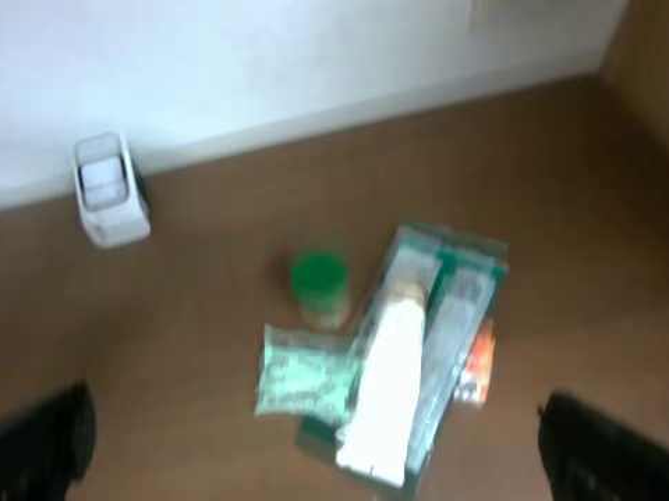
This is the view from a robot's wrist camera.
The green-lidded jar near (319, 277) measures 64 millimetres across.
